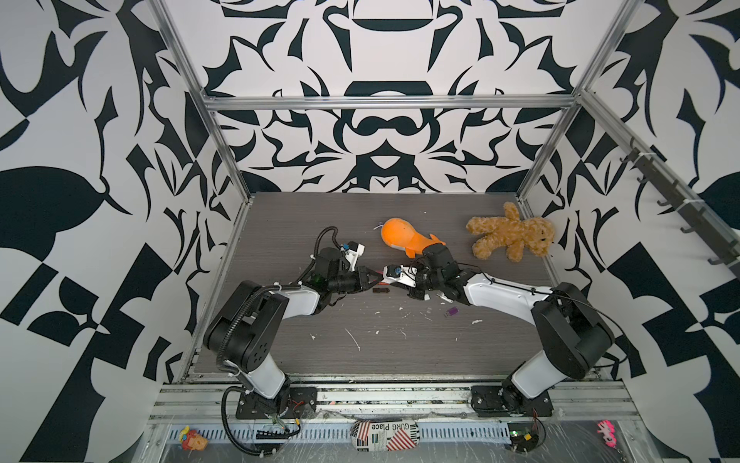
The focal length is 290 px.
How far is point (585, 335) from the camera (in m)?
0.471
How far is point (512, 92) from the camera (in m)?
0.938
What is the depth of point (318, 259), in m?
0.727
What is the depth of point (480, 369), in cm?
81.5
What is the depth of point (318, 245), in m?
0.729
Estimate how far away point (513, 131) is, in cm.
104.9
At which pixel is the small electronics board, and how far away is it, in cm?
(521, 434), 72.7 cm
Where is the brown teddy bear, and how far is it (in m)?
(535, 235), 1.000 m
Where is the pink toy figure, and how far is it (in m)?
(608, 430), 0.712 m
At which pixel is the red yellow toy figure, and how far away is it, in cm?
(189, 439), 67.9 cm
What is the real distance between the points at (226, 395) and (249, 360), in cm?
35.4
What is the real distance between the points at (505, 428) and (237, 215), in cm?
115.4
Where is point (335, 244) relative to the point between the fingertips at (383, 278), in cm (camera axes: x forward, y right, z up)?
-3.0, -13.9, 10.6
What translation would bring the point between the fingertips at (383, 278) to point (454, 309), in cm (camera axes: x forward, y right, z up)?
3.8, 22.4, -10.2
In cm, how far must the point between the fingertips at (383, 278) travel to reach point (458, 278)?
26.0
